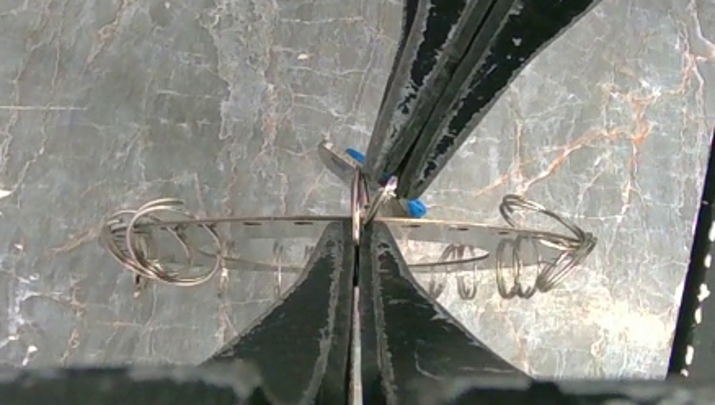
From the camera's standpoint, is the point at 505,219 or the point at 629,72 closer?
the point at 505,219

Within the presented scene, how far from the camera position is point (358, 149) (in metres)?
0.352

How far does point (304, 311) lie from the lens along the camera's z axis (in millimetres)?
99

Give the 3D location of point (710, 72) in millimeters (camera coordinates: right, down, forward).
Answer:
(200, -74, 392)

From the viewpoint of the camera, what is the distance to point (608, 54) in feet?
1.264

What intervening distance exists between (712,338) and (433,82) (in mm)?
310

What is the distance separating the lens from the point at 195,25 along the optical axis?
356 mm

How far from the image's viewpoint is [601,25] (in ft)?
1.273

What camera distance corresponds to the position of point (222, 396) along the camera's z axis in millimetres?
35

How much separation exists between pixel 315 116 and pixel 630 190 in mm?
170

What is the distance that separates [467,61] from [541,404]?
0.082 metres

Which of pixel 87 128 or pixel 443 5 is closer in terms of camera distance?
pixel 443 5

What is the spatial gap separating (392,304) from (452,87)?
3.7cm

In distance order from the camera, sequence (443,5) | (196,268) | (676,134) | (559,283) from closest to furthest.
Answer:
(443,5), (196,268), (559,283), (676,134)

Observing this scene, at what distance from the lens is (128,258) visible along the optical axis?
12.87 inches

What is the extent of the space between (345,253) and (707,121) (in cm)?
32.9

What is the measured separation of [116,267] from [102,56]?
0.343 feet

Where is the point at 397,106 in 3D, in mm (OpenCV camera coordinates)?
(7, -16, 119)

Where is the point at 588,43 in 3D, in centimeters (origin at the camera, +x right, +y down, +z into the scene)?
(12.8, -8.8, 38.5)

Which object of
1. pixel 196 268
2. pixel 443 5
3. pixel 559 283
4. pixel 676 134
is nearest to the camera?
pixel 443 5

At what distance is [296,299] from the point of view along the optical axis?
0.103 m

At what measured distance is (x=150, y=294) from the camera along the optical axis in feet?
1.074
